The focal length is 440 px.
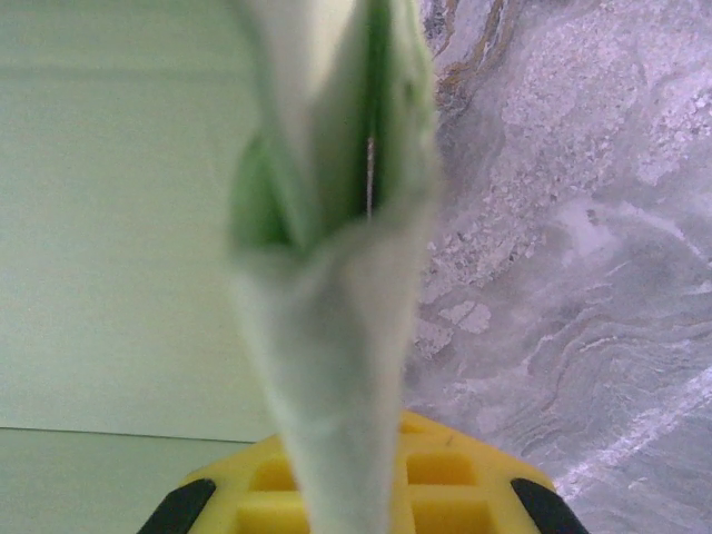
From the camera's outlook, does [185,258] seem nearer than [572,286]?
No

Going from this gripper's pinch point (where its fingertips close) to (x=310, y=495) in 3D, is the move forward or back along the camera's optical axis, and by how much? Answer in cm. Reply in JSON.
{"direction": "back", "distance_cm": 3.2}

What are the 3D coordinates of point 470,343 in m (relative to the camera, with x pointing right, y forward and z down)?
(0.040, 0.153, 0.027)

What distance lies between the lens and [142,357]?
0.177 metres

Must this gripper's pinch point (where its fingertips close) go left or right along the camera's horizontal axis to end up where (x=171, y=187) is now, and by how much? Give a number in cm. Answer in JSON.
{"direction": "left", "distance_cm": 6.8}

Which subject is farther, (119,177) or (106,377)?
(106,377)

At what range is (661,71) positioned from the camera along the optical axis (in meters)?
0.119

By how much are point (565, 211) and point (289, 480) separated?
11.2cm

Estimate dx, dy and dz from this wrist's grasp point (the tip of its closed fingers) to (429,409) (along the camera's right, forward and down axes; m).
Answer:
(0.026, 0.070, 0.018)

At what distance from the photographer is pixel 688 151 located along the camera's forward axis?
0.395 feet

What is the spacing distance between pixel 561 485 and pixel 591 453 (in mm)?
17

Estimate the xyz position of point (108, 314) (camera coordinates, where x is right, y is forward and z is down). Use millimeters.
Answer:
(-100, 173, 19)

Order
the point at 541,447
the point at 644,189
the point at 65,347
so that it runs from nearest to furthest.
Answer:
the point at 644,189 < the point at 541,447 < the point at 65,347

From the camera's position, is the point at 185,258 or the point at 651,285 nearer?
the point at 651,285

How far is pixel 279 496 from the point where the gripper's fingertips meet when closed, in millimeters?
36

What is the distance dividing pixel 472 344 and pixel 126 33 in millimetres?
159

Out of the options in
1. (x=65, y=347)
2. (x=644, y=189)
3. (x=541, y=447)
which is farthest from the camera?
(x=65, y=347)

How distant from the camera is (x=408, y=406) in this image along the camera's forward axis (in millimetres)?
167

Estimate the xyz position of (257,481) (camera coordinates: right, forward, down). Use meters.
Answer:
(-0.016, 0.067, 0.033)

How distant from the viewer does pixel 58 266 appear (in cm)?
17.0

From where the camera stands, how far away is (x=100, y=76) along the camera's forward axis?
15.0 cm

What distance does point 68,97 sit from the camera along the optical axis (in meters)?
0.153

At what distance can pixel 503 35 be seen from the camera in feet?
0.432

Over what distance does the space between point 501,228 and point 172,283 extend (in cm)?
12.2

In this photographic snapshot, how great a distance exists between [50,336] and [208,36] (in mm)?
136

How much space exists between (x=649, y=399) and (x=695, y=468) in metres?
0.025

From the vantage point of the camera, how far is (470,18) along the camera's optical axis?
5.28 inches
